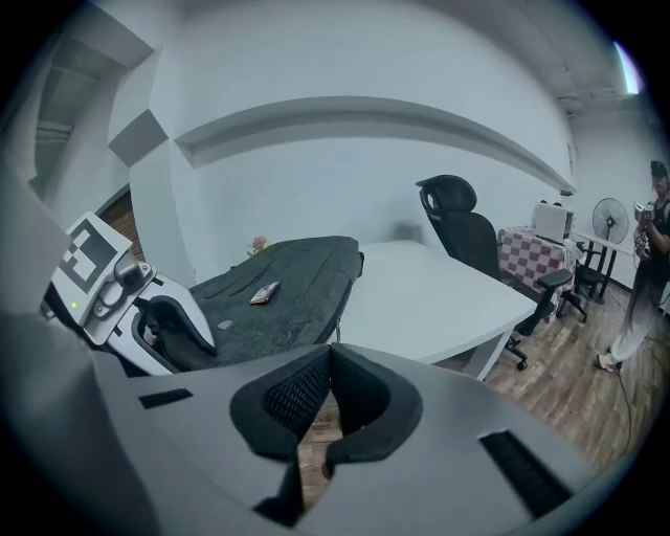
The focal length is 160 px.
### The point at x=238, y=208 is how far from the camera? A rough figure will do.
roughly 765mm

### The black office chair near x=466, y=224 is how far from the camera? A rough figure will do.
roughly 446mm

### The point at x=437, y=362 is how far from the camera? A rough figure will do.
roughly 175mm

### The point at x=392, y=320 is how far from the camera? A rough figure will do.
roughly 248mm

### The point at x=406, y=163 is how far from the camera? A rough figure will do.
roughly 780mm

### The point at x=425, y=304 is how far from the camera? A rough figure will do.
roughly 272mm

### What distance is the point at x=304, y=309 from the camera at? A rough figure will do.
roughly 220mm

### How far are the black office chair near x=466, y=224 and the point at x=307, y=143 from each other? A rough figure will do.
roughly 816mm

